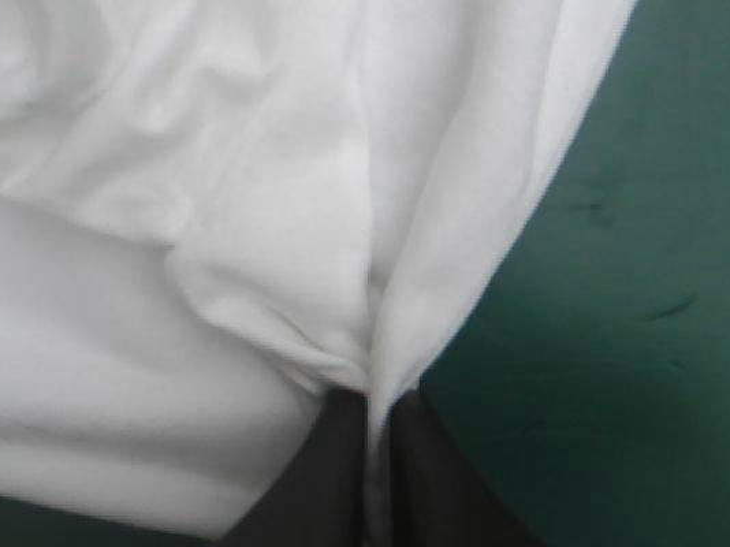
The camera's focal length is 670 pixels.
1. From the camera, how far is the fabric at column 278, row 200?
approx. 10.5 centimetres
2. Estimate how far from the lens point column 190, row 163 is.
approx. 10.5 centimetres
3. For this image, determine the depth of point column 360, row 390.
approx. 11.1 centimetres
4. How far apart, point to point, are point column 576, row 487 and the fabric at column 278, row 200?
approx. 6.8 centimetres
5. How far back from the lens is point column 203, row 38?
approx. 10.2 centimetres
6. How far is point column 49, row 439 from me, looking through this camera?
approx. 11.5 centimetres
